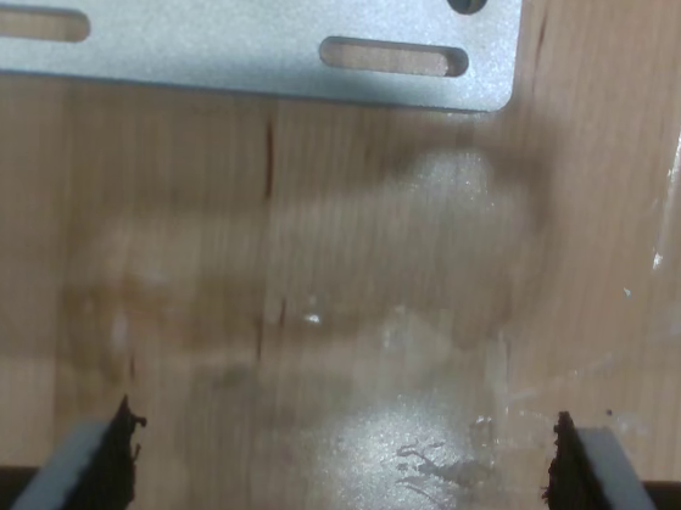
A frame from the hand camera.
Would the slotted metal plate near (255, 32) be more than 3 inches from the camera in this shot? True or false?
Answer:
True
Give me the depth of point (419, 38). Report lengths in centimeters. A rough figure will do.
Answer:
15 centimeters
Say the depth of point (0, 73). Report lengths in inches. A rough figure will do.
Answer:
6 inches
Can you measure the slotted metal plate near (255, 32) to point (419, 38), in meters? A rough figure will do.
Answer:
0.03 meters
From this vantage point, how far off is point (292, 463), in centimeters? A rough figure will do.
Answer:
17 centimeters
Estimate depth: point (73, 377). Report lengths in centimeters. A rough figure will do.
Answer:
16 centimeters
